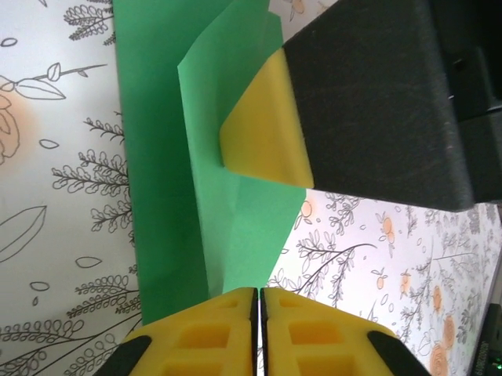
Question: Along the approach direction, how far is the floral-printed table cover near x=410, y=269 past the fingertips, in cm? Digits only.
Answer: 12

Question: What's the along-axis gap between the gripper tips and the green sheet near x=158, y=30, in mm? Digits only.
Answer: 62

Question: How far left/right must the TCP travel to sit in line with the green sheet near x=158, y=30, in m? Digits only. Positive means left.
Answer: 0.04

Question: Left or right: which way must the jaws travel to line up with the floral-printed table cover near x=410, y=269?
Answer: right

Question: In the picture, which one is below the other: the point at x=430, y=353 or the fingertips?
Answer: the point at x=430, y=353

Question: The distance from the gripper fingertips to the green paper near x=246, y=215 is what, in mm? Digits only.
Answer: 47

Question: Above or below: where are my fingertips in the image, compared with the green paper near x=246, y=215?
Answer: below

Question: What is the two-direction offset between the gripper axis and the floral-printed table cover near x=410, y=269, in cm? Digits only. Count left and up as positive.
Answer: -12, -9

